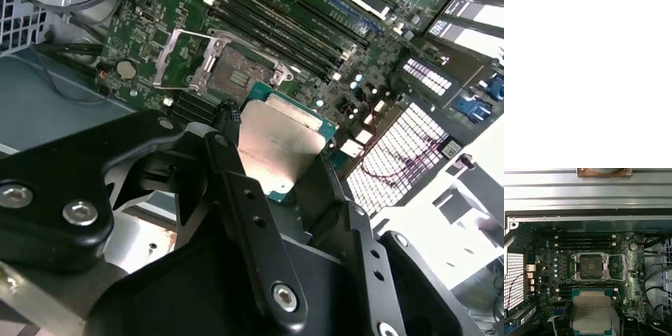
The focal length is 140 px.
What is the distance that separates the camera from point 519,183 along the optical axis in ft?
1.296

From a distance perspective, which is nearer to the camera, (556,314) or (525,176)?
(556,314)

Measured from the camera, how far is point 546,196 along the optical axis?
1.294ft

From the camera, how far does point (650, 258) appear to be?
0.388 metres

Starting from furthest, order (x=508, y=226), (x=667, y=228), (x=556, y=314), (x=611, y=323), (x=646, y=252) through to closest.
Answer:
1. (x=646, y=252)
2. (x=556, y=314)
3. (x=667, y=228)
4. (x=508, y=226)
5. (x=611, y=323)

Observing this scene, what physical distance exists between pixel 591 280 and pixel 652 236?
21.0 cm

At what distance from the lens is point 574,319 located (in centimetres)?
15.1

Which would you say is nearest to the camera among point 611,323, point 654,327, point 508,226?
point 654,327

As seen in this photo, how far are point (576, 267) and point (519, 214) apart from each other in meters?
0.195

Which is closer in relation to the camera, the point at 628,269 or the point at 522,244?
the point at 522,244

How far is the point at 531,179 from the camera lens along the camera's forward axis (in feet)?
1.301

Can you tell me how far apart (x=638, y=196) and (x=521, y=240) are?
1.095ft

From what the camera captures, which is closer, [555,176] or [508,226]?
[508,226]

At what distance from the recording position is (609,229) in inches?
13.50

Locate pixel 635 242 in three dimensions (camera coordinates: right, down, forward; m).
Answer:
(0.127, -0.026, 0.375)

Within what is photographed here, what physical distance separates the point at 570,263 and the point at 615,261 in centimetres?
12.1

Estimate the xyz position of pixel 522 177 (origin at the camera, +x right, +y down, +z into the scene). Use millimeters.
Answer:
(-190, -215, 396)

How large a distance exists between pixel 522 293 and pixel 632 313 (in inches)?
11.09

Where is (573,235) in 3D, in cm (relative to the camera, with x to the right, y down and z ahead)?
(-3.9, -4.3, 37.0)

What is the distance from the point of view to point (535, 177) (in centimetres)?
39.7

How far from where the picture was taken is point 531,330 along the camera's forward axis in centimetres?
9.0

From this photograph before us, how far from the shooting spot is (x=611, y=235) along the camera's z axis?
36.8 cm

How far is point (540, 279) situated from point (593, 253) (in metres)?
0.153
